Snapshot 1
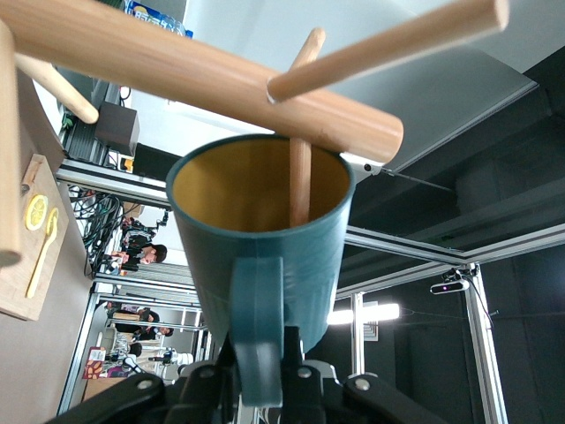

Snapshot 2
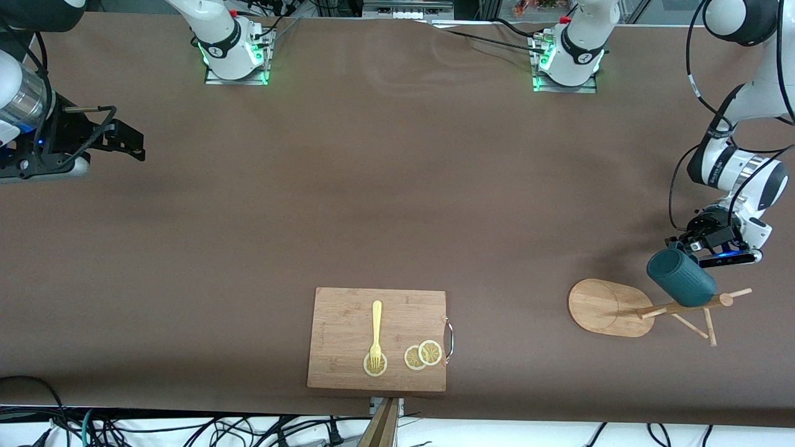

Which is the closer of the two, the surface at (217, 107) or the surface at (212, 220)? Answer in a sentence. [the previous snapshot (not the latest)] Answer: Checking the surface at (217, 107) against the surface at (212, 220), the one with less depth is the surface at (217, 107).
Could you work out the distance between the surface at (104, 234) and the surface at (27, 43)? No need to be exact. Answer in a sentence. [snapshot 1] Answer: The Euclidean distance from the surface at (104, 234) to the surface at (27, 43) measures 61 inches.
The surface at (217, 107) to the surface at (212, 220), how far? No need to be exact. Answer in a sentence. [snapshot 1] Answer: The estimated distance from the surface at (212, 220) to the surface at (217, 107) is 2 inches.
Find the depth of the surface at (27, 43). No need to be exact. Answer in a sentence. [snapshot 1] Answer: The depth of the surface at (27, 43) is 5 inches.
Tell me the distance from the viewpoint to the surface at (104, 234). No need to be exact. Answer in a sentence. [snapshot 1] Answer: From the lens, the surface at (104, 234) is about 59 inches away.
